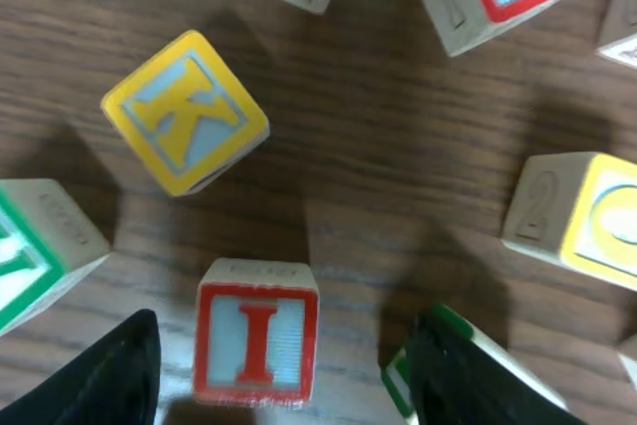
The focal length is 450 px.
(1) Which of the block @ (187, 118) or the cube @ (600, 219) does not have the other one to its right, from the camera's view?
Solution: The cube
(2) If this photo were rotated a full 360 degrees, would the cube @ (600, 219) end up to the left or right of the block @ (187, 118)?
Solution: Right
